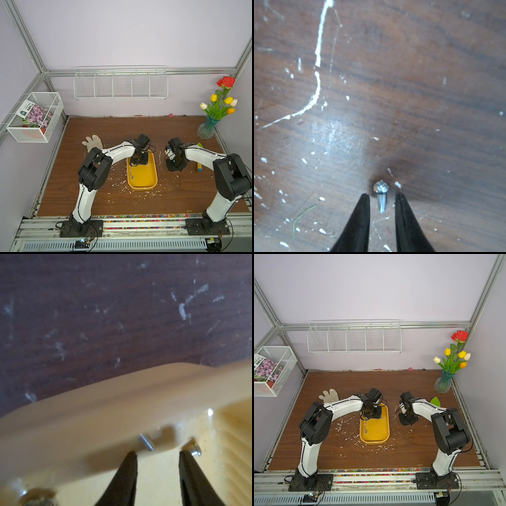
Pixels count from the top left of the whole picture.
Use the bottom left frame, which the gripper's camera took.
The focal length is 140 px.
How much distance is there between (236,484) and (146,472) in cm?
7.1

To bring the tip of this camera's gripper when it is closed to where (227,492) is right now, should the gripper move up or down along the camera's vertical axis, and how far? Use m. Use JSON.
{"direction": "down", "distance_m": 0.043}

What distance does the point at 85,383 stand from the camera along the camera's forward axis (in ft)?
0.285

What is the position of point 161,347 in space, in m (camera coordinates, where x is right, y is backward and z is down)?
(0.022, -0.084, -0.019)

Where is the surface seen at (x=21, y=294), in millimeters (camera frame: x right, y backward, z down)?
(-46, -76, -37)

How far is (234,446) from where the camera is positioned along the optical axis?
8.7 cm

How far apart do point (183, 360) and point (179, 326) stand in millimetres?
20

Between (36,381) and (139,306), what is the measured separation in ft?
0.216

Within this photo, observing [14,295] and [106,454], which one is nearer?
[14,295]

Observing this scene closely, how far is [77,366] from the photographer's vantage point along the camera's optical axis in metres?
0.085

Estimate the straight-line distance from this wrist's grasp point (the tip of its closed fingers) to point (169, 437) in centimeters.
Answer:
1.6

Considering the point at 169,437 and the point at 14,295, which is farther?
the point at 169,437

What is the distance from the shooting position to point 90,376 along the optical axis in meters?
0.086

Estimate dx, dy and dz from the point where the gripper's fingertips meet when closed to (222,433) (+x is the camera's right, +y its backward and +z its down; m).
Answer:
(0.051, 0.000, -0.012)

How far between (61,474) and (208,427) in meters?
0.101

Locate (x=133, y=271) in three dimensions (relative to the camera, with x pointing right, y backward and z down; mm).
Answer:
(4, -74, -53)

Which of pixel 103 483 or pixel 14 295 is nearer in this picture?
pixel 14 295

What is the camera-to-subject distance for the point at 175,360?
86 mm

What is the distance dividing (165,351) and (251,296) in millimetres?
67

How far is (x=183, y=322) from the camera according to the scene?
8.1cm

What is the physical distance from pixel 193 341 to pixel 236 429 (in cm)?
6.2

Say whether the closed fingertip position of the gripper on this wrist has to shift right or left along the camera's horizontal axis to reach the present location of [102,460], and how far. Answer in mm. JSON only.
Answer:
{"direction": "left", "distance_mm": 35}

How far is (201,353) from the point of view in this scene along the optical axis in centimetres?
8.6

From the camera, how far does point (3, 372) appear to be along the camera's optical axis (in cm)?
8.4

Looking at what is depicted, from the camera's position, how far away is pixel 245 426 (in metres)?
0.075
